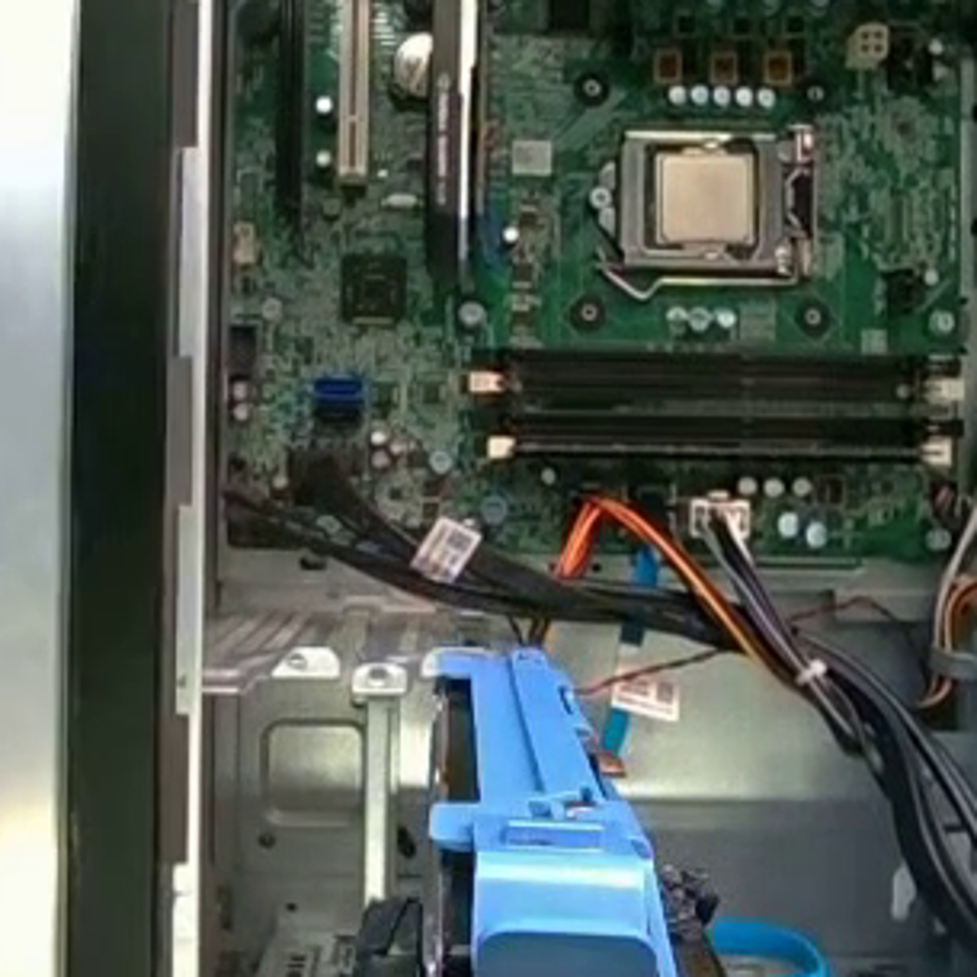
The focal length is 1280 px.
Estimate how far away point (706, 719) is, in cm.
44.0
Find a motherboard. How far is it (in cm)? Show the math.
Pixel: (597, 193)
Edges: (230, 181), (960, 199)
Size in pixels = √((960 − 230)² + (199 − 181)²) = 730 px
True size ≈ 24.4 cm
Depth = focal length × true size ÷ size in pixels = 1280 × 24.4 ÷ 730 = 42.8 cm
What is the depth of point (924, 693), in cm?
42.6
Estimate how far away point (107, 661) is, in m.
0.263
